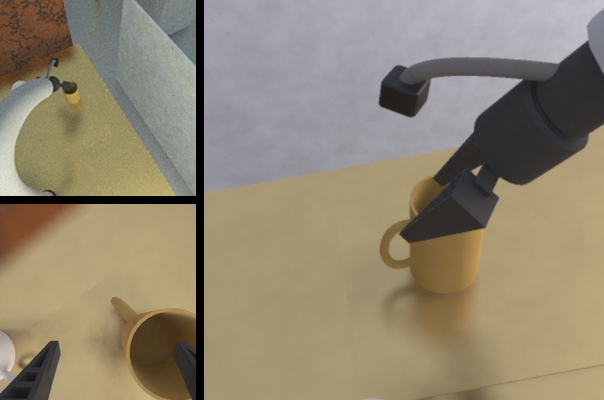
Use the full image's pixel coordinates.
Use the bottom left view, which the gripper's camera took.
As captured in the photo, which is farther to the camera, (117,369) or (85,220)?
(85,220)

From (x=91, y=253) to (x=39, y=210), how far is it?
0.418 ft

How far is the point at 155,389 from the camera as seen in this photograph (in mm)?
148

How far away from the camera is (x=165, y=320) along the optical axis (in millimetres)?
235

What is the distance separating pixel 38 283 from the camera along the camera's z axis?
0.28 metres

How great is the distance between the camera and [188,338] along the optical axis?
18.9 cm

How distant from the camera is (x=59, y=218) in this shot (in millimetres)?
287

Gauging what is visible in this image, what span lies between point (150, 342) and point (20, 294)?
0.23m

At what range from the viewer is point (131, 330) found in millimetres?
147

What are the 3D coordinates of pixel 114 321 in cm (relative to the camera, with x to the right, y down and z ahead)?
(2.6, 3.1, 25.5)

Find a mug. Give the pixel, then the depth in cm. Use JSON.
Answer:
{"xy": [161, 347], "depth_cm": 24.0}

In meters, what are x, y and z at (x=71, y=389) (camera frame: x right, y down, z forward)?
(-0.042, 0.135, 0.251)

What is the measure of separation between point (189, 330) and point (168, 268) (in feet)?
0.38

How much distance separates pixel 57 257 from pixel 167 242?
0.18 m

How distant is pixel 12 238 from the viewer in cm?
29.2

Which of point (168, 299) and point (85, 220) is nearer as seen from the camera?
point (168, 299)

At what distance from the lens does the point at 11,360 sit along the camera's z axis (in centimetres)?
25.9
